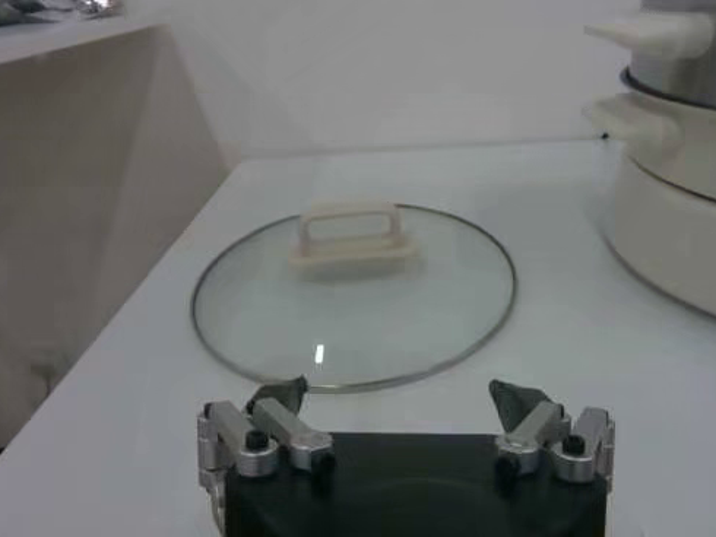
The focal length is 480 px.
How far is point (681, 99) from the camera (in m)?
0.313
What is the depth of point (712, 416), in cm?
28.7
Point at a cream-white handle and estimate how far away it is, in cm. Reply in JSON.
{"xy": [671, 35], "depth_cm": 28.7}
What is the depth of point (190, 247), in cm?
51.3
